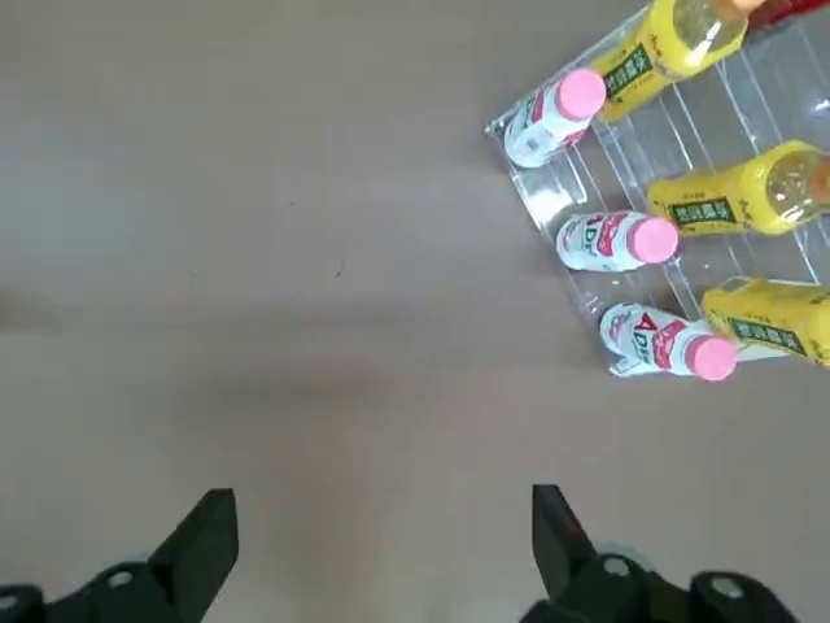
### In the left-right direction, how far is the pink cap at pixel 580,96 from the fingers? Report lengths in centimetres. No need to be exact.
right by 14

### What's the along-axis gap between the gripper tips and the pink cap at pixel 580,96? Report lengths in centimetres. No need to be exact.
29

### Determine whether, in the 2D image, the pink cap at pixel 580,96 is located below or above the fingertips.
above

